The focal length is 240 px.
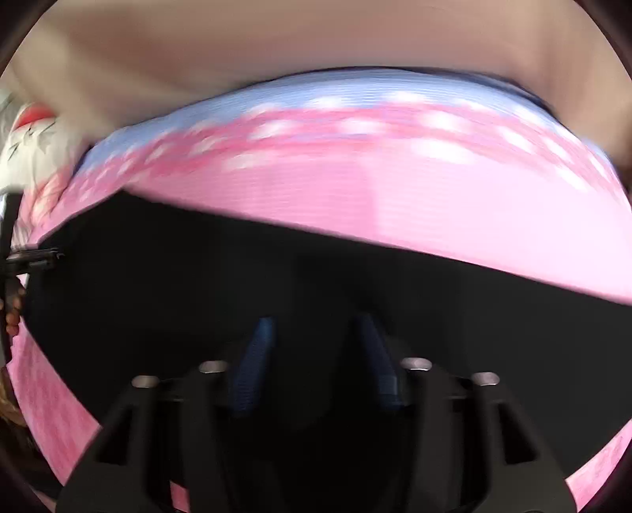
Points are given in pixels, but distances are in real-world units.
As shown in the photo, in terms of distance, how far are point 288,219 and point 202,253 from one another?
7.3 centimetres

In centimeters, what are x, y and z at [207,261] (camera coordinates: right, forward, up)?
(-7.3, 15.8, -0.2)

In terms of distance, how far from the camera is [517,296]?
5.17 inches

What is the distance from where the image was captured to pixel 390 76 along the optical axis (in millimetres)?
268

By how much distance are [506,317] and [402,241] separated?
0.10 m

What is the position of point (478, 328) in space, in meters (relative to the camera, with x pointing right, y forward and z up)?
(0.107, 0.127, -0.045)

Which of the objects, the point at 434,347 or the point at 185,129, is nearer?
the point at 434,347

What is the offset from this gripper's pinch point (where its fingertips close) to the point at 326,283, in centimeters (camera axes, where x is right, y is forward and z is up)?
(0.7, 1.8, 2.2)

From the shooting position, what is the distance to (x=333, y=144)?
230 mm

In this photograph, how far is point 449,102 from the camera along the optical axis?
0.761ft

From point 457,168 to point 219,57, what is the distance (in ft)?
1.00

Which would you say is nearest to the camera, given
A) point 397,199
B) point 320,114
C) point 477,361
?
point 477,361

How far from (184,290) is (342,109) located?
259 mm

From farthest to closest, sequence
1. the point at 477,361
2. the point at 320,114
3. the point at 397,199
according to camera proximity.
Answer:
the point at 320,114
the point at 397,199
the point at 477,361

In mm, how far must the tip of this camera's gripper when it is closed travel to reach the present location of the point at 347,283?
35

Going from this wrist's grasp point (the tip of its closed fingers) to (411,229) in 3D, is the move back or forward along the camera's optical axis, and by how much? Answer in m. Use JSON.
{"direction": "forward", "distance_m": 0.040}

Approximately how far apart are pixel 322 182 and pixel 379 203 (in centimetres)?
5.3

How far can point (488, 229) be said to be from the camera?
15.4cm

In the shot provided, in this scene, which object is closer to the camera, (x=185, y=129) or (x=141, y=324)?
(x=141, y=324)

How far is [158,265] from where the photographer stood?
0.526ft

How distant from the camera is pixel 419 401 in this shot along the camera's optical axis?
6.2cm

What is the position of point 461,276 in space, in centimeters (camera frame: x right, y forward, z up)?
(10.0, 14.4, -1.2)

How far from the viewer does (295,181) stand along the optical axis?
21.4 centimetres

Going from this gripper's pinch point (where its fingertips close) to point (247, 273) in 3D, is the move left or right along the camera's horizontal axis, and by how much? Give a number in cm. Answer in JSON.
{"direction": "left", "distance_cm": 4.3}

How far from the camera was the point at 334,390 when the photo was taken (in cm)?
12.9

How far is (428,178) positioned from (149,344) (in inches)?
9.87

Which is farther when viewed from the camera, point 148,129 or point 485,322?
point 148,129
